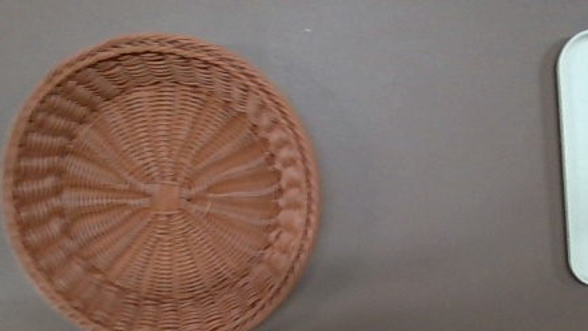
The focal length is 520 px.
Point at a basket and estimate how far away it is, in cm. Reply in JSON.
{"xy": [161, 188], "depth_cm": 51.4}
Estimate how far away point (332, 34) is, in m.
0.507
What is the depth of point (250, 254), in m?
0.527
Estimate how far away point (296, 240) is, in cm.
49.4
